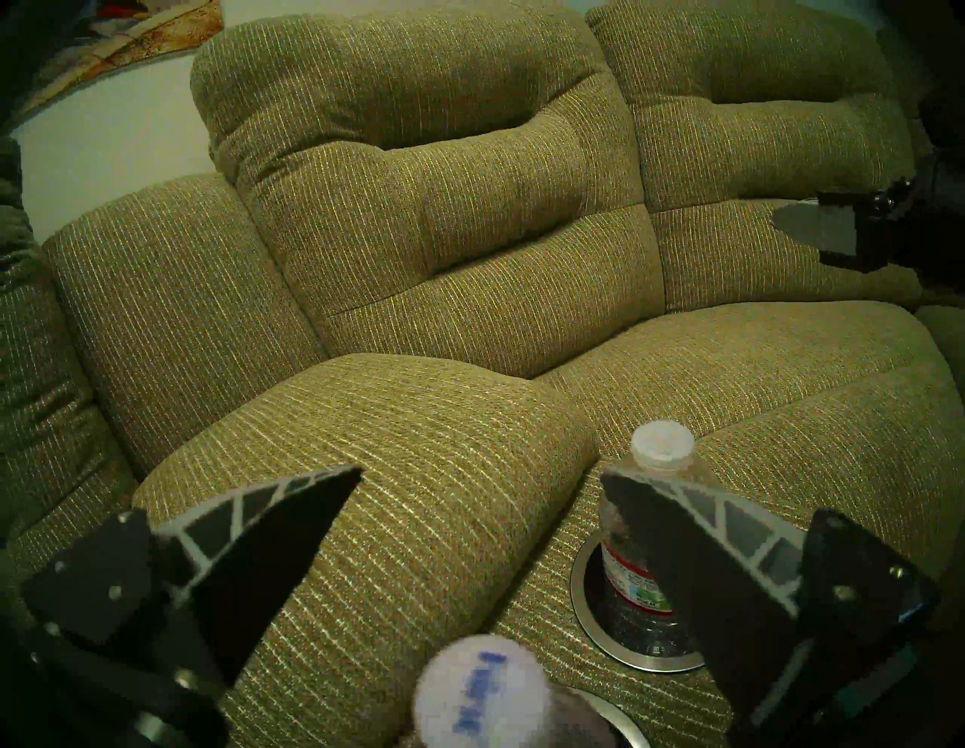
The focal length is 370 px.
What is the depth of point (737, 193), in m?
0.623
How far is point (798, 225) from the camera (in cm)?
17.6
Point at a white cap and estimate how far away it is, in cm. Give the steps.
Pixel: (661, 445)
Edge pixels: (631, 442), (694, 447)
Span in the image = √((694 - 631)² + (447 - 442)²) = 63 px
True span ≈ 2.6 cm
Distance = focal length × true span / span in the image = 370 × 2.6 / 63 = 15.3 cm
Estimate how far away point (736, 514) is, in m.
0.071
